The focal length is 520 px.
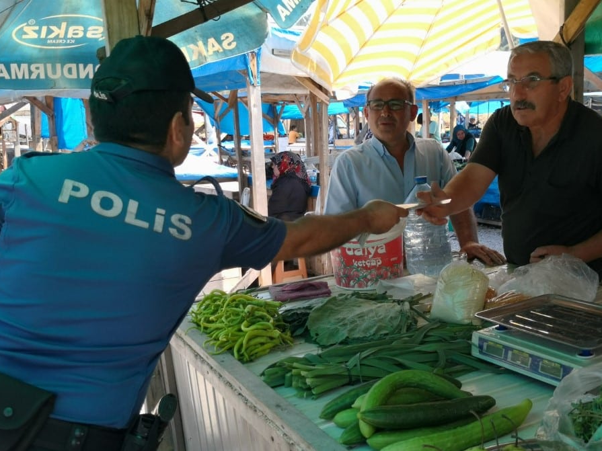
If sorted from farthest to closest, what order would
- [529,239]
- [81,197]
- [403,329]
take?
[529,239] > [403,329] > [81,197]

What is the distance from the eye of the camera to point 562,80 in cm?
287

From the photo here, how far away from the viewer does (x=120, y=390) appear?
4.86 ft

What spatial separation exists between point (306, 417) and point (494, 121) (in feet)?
7.73

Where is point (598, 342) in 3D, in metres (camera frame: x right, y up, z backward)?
(0.95, -0.37, -1.66)

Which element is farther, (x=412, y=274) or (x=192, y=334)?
(x=412, y=274)

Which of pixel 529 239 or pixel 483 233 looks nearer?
pixel 529 239

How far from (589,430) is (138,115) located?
139 cm

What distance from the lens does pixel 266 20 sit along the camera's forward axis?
383 centimetres

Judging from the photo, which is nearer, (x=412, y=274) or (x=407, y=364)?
(x=407, y=364)

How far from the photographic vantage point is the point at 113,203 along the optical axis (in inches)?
54.2

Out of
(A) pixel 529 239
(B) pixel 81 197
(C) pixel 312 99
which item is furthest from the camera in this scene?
(C) pixel 312 99

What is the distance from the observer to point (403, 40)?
573 centimetres

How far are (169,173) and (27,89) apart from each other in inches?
123

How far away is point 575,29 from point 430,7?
213 cm

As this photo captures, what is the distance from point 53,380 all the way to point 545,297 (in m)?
1.88

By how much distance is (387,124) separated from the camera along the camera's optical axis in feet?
11.3

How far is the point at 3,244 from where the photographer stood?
1.42 meters

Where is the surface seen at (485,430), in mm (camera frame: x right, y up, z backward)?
(494, -548, -1399)

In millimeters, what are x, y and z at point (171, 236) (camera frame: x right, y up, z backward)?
(-346, -29, -1402)

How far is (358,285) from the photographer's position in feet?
9.40

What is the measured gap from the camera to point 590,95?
1799 cm

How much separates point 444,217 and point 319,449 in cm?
203
